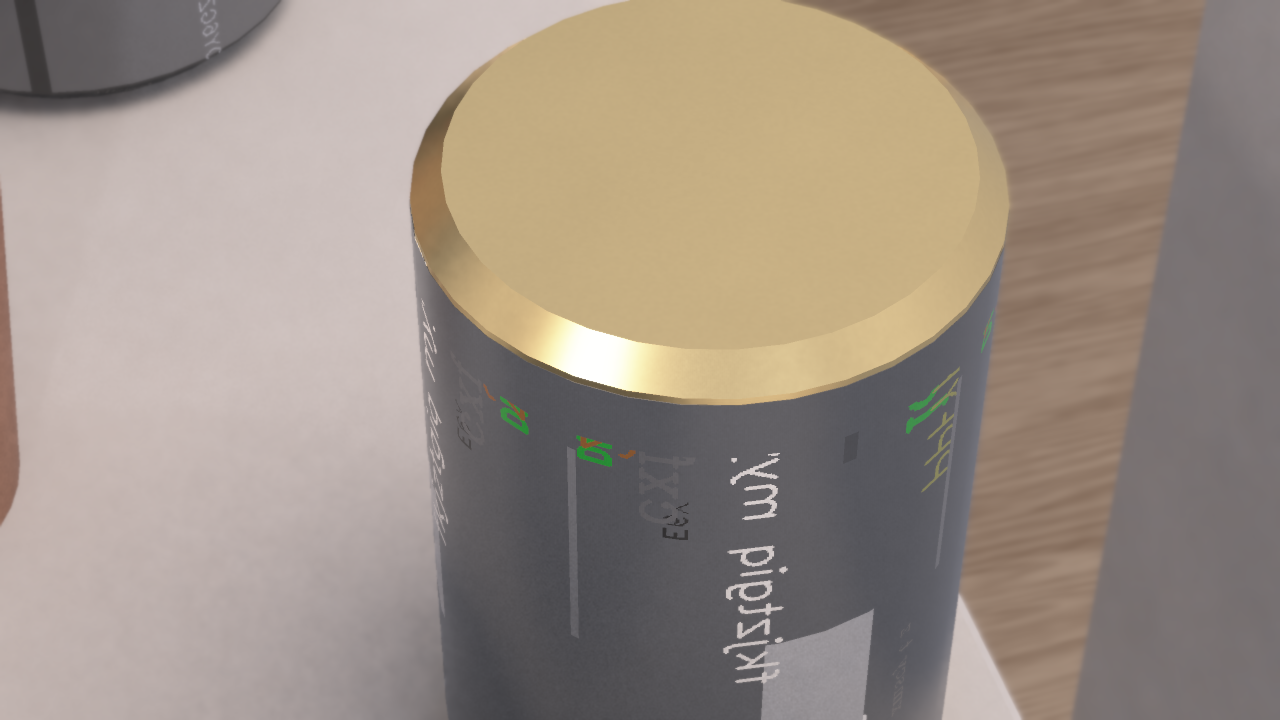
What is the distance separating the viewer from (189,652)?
0.428 metres

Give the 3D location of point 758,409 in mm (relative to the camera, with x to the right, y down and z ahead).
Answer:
(14, 6, 321)

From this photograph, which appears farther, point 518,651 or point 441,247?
point 518,651

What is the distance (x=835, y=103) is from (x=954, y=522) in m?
0.058

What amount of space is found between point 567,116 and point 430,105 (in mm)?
175

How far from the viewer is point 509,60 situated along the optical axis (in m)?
0.355

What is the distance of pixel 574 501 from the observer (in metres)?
0.337

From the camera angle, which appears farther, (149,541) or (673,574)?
(149,541)

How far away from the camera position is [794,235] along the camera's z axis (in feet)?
1.090

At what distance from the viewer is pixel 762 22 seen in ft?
1.184

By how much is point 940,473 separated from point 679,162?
0.051 meters

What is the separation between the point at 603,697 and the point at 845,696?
0.032 metres

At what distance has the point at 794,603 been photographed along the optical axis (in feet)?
1.139

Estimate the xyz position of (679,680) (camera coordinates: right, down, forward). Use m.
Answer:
(0.005, 0.041, 0.356)

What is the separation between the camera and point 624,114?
1.141 feet

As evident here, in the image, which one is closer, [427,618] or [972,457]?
[972,457]

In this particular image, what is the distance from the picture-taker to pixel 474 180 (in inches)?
13.35
